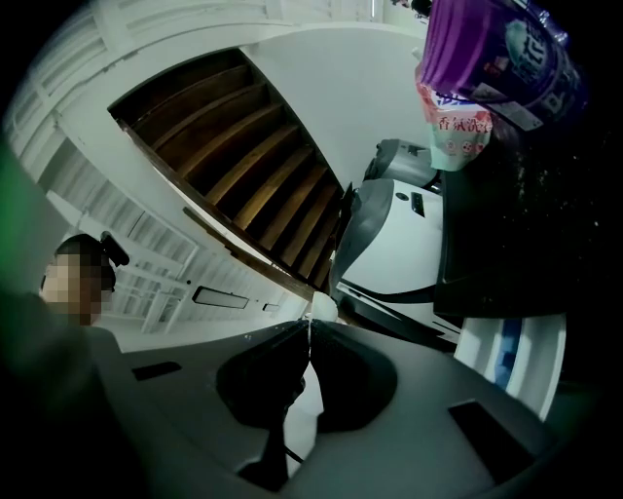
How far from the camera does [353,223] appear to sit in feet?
1.606

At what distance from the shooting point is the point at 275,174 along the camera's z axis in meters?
1.249

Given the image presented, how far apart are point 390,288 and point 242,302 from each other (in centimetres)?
255.9

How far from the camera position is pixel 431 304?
404 millimetres

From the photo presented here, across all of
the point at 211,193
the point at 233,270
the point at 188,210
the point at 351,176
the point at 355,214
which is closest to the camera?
the point at 355,214

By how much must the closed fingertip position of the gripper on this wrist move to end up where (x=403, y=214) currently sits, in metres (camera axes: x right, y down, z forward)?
(0.316, -0.164, 0.325)

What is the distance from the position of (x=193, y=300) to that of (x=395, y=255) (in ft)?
6.337

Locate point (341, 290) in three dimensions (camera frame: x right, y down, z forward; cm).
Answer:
(15.0, 20.4, 68.0)

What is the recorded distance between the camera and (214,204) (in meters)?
0.880

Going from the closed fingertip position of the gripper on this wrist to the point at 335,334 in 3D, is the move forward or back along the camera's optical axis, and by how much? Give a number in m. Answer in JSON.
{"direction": "back", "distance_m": 0.021}

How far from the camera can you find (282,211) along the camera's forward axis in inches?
53.40

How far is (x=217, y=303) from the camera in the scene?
1753 millimetres

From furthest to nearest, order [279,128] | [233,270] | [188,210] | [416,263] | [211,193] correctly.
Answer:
[233,270] > [279,128] > [188,210] > [211,193] > [416,263]

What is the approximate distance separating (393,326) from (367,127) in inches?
61.14

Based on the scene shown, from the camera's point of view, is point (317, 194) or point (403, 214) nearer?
point (403, 214)

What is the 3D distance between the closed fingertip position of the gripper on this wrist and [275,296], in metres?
4.602

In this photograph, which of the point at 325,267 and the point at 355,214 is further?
the point at 325,267

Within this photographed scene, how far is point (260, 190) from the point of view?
1.182 m

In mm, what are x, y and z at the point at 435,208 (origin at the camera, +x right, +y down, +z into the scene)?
(474, -152, 444)

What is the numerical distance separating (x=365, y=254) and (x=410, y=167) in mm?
773

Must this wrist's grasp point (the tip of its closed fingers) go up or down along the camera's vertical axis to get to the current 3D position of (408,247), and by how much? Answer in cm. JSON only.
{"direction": "up", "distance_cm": 5.7}

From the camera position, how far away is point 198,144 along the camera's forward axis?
30.83 inches

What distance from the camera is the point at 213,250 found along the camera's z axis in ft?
4.985

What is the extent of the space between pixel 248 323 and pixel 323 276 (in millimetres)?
2829

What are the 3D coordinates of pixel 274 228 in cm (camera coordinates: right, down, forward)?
(-31.4, -17.9, 129.5)

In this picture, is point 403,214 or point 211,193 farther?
point 211,193

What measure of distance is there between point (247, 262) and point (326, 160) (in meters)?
1.538
